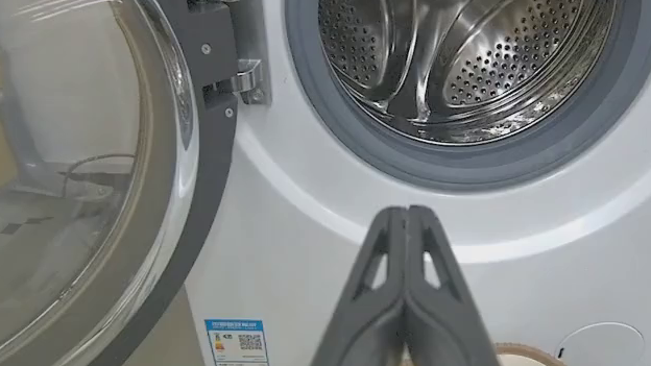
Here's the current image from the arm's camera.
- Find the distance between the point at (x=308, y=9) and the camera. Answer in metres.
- 0.45 metres
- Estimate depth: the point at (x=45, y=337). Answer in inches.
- 13 inches
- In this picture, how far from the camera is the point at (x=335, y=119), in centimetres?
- 50 centimetres
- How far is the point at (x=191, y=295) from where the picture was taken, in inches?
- 24 inches
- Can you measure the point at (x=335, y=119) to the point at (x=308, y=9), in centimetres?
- 10 centimetres
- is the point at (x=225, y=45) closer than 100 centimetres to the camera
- Yes
